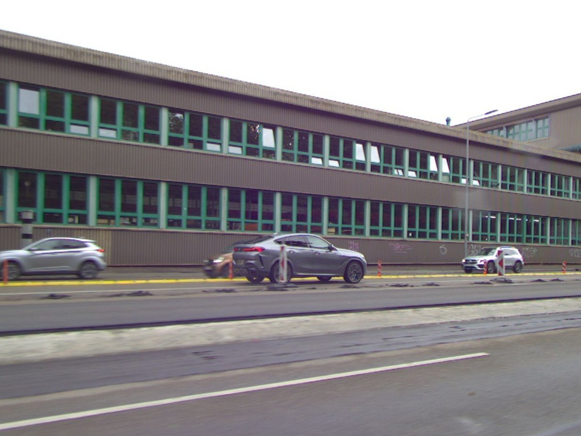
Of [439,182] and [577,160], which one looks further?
[577,160]

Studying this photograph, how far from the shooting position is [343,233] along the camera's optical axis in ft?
106

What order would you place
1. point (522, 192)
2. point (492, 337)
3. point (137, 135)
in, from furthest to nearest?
point (522, 192), point (137, 135), point (492, 337)

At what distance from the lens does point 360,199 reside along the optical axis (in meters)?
39.7

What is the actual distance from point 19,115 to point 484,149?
33.8 meters

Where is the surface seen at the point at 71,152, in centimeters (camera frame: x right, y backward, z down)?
(-1081, -2375, -308)

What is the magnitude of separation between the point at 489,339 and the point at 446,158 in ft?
124

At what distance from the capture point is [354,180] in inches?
1301

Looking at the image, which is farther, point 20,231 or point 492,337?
point 20,231

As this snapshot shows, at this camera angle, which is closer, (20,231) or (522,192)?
(20,231)

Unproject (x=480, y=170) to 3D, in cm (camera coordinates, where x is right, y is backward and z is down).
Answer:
(1565, -4026, -370)

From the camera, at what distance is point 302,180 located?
3081 cm

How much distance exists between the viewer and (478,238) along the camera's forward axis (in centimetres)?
3973

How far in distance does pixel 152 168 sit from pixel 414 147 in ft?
65.3

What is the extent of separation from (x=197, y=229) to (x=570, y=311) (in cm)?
2012

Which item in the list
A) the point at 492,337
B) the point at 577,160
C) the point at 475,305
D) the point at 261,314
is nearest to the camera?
the point at 492,337

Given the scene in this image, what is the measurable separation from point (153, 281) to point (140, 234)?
12.8 meters

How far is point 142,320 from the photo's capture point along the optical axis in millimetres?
7839

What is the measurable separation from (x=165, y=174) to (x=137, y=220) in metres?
2.83

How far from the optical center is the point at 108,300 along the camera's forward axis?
8.95 metres

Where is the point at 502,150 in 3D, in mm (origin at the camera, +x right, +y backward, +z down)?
(18035, -41718, -5502)

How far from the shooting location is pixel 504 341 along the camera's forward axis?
701 centimetres

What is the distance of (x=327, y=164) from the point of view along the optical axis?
31938mm
